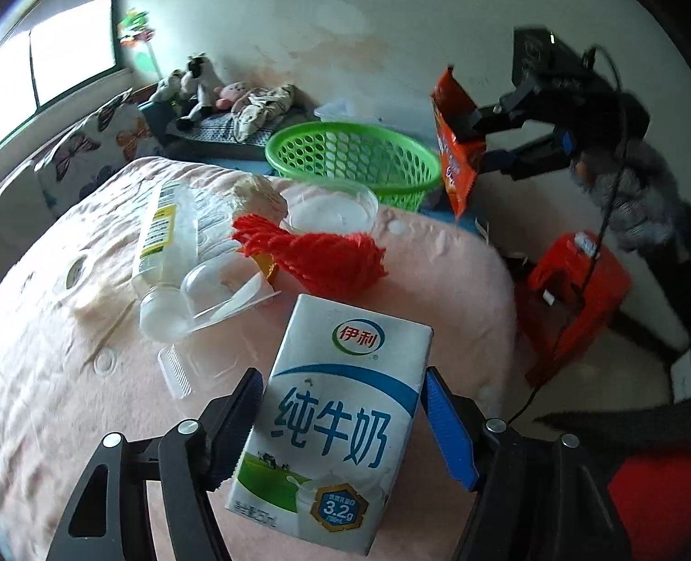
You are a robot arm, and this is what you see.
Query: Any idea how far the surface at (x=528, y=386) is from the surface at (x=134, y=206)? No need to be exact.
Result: 1177mm
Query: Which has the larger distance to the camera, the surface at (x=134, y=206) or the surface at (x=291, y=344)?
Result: The surface at (x=134, y=206)
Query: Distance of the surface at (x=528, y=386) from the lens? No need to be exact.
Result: 794mm
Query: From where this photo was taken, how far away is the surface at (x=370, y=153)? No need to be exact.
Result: 506mm
